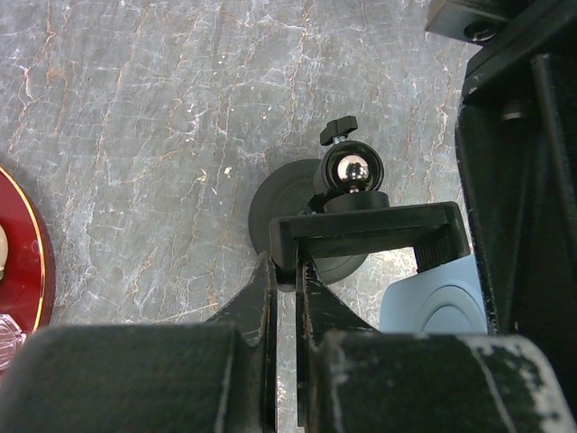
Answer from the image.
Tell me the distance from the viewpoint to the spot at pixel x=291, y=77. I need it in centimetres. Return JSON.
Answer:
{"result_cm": 35.4}
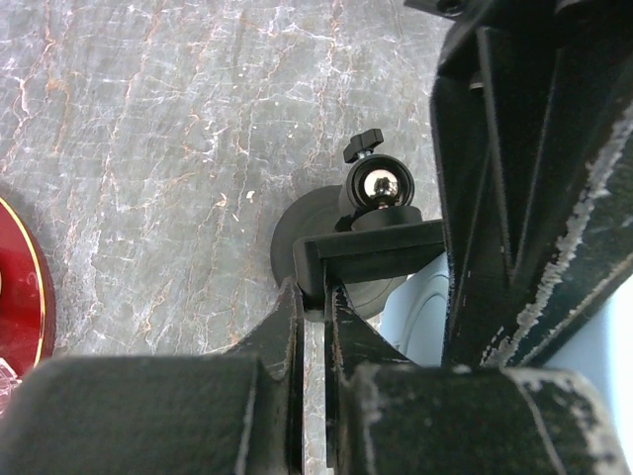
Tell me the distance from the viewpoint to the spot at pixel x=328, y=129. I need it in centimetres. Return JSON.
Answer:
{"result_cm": 34.7}
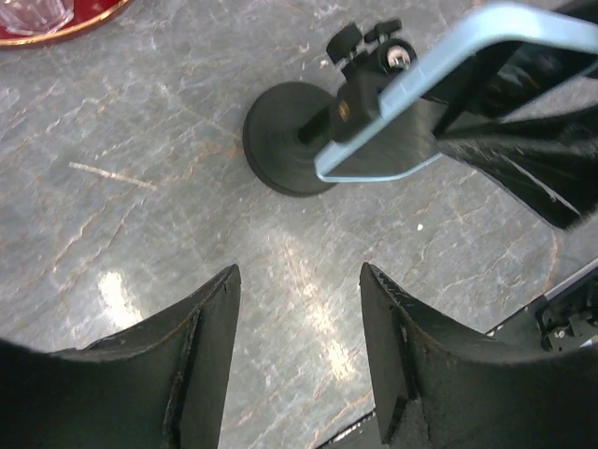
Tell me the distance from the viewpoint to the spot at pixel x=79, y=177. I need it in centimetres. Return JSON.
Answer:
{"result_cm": 30.3}
